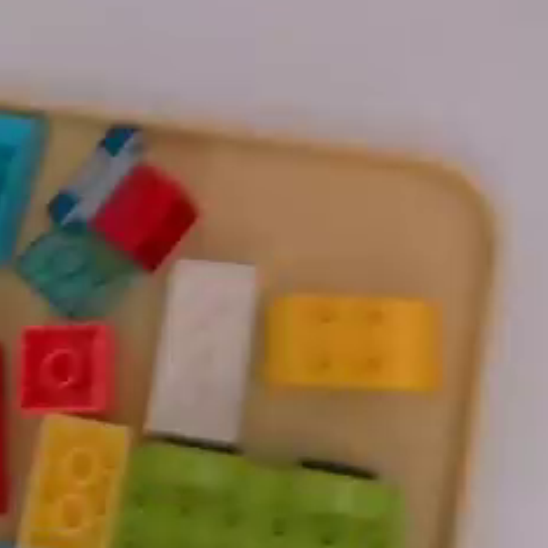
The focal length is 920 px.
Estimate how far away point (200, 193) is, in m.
0.369
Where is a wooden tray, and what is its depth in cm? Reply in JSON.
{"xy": [453, 319], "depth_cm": 33.3}
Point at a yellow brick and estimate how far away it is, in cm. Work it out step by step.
Position in the image: (352, 343)
Endpoints: (263, 340), (441, 345)
Size in the image = √((441 − 263)² + (345 − 340)²) = 178 px
Real size ≈ 6.3 cm
Distance = focal length × real size / size in the image = 920 × 6.3 / 178 = 32.6 cm
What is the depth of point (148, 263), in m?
0.353
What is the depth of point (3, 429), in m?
0.344
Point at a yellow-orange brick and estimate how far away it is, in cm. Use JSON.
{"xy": [76, 490], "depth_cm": 32.1}
